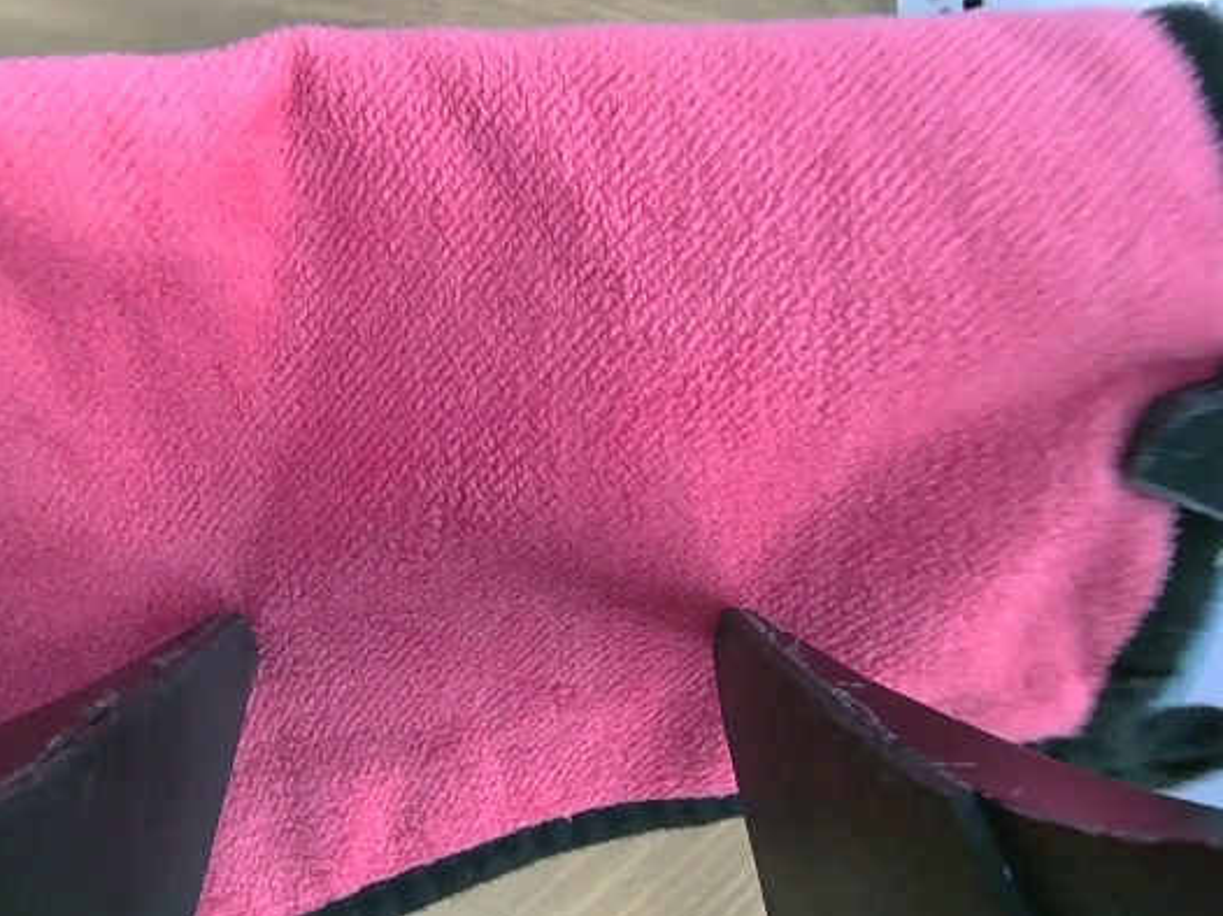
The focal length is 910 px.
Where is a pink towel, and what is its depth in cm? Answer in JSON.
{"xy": [475, 359], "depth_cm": 13.0}
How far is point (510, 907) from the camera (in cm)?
20.5
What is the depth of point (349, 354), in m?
0.13
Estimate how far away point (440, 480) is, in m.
0.14
